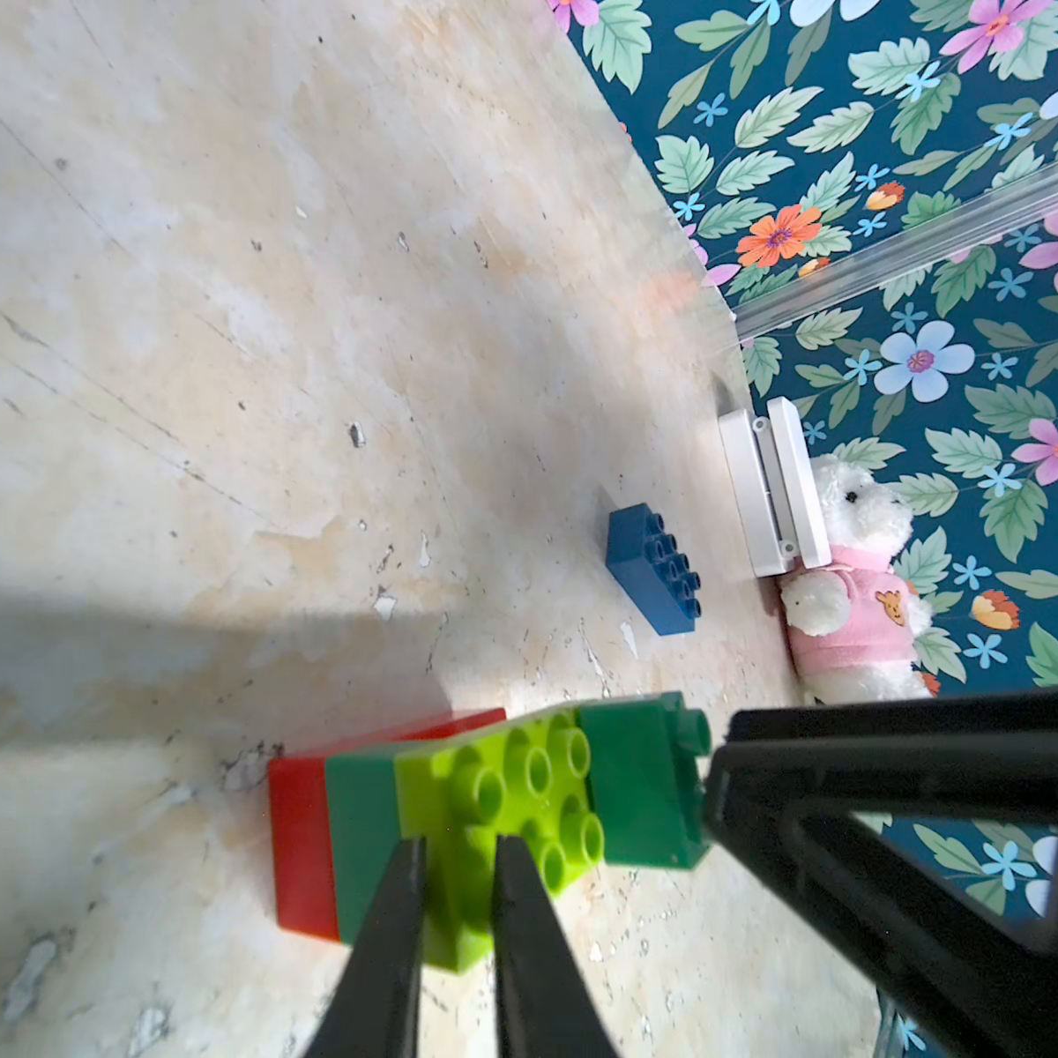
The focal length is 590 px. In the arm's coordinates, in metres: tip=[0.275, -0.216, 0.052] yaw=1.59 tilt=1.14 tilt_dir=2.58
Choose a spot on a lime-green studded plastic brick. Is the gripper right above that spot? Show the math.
Lime-green studded plastic brick: pixel (498, 780)
Spot straight below the gripper: (464, 867)
Error right in the picture ≈ -0.003 m
Error up in the picture ≈ 0.012 m
Picture right, in the arm's axes = (cos(yaw), sin(yaw)) = (cos(1.59), sin(1.59)) = (-0.019, 1.000)
Picture up, in the arm's axes = (-sin(yaw), cos(yaw)) = (-1.000, -0.019)
Move = error right * picture right + error up * picture up = -0.003 * (-0.019, 1.000) + 0.012 * (-1.000, -0.019) = (-0.012, -0.003) m
Target = tip + move = (0.275, -0.216) + (-0.012, -0.003) = (0.263, -0.219) m
Length of the move = sqrt((-0.012)^2 + (-0.003)^2) = 0.012 m
Lined up (within 0.02 m)? 0.012 < 0.02, so yes
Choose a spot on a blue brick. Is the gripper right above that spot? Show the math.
Blue brick: pixel (645, 560)
Spot straight below the gripper: (464, 867)
Error right in the picture ≈ 0.151 m
Error up in the picture ≈ 0.096 m
Picture right, in the arm's axes = (cos(yaw), sin(yaw)) = (cos(1.59), sin(1.59)) = (-0.019, 1.000)
Picture up, in the arm's axes = (-sin(yaw), cos(yaw)) = (-1.000, -0.019)
Move = error right * picture right + error up * picture up = 0.151 * (-0.019, 1.000) + 0.096 * (-1.000, -0.019) = (-0.099, 0.149) m
Target = tip + move = (0.275, -0.216) + (-0.099, 0.149) = (0.176, -0.067) m
Length of the move = sqrt((-0.099)^2 + 0.149^2) = 0.179 m
Lined up (within 0.02 m)? 0.179 >= 0.02, so no
